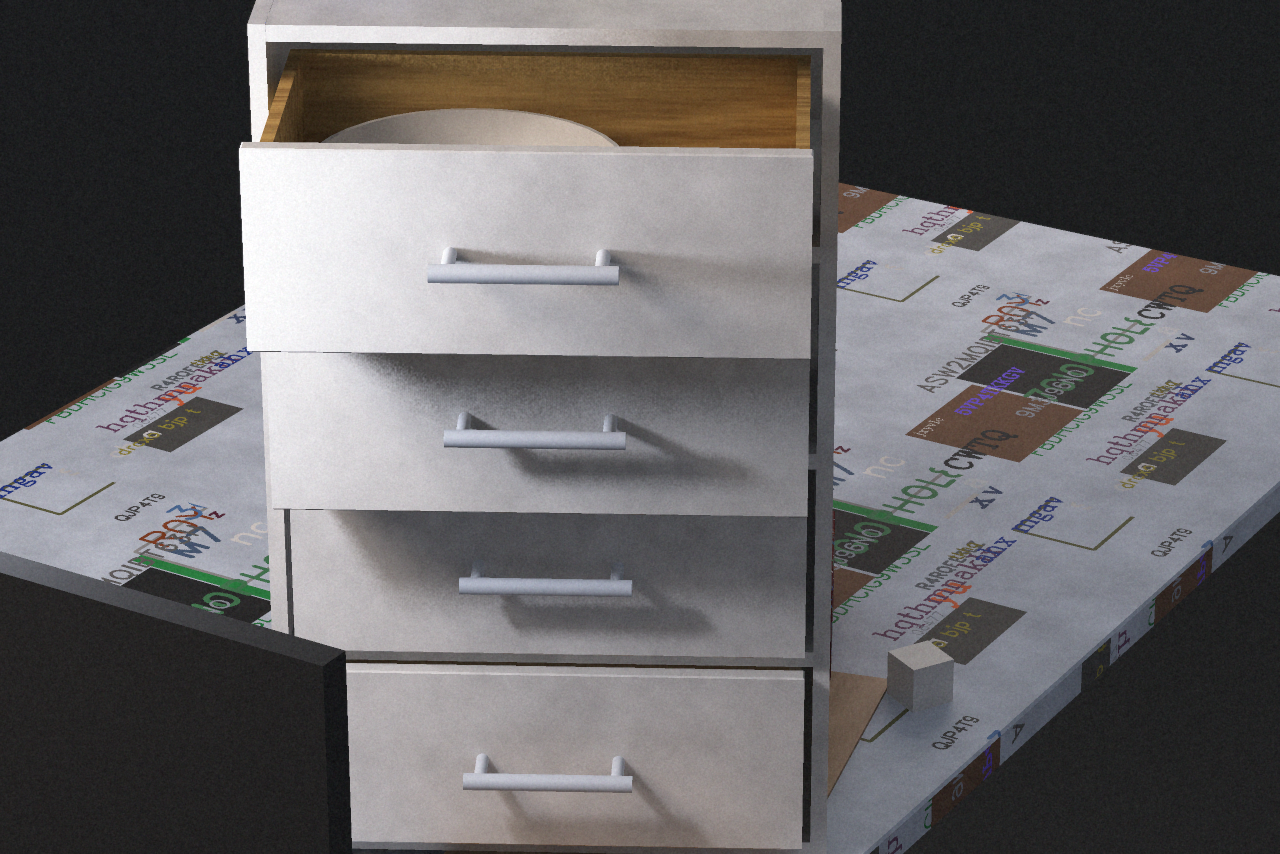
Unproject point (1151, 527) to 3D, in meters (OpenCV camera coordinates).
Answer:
(0.384, 0.075, 3.296)

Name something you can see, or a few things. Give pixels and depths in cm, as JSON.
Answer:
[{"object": "block", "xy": [920, 676], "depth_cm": 301.9}]

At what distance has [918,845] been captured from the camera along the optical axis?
456.3 cm

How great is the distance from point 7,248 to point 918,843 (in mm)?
2024

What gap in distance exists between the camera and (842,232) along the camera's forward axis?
3.840 meters

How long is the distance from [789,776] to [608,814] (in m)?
0.120

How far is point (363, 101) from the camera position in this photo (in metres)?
2.694

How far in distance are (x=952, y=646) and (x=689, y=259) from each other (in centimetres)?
71.0

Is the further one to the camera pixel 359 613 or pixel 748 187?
pixel 359 613

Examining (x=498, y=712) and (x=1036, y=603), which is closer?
(x=498, y=712)

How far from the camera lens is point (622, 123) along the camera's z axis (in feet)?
8.838

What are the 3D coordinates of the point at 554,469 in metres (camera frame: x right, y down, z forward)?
(-0.051, 0.025, 2.630)

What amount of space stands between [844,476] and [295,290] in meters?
0.954

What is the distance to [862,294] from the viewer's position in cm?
371.1

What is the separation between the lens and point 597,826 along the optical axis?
282.5 centimetres

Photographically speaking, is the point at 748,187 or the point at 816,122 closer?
the point at 748,187

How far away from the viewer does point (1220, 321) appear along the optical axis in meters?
3.657

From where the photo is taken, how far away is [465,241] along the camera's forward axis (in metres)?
2.485
